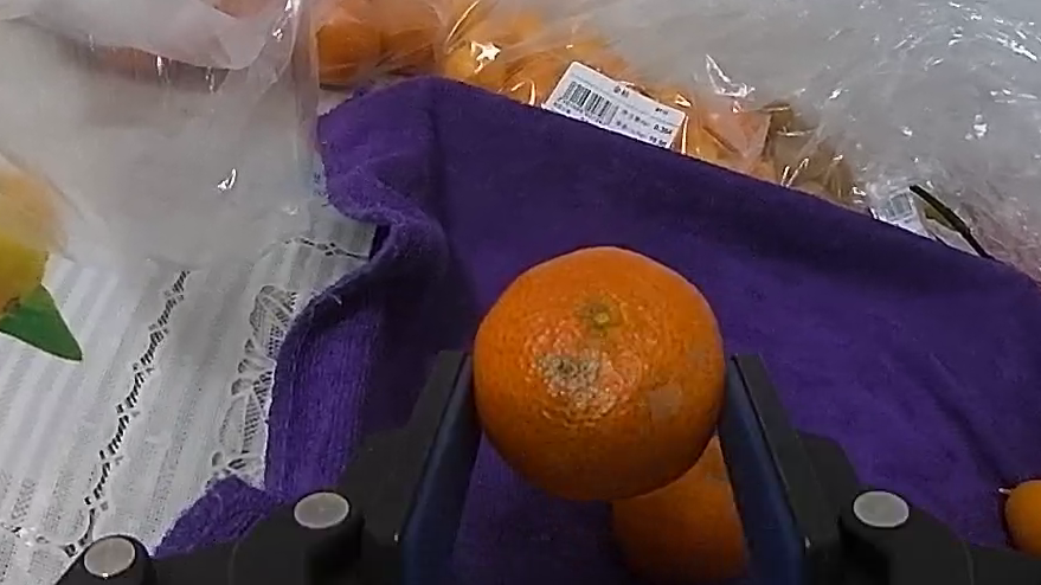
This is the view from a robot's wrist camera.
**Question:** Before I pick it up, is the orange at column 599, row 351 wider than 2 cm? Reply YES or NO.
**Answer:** YES.

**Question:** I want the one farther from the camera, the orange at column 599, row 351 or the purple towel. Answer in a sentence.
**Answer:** The purple towel is further.

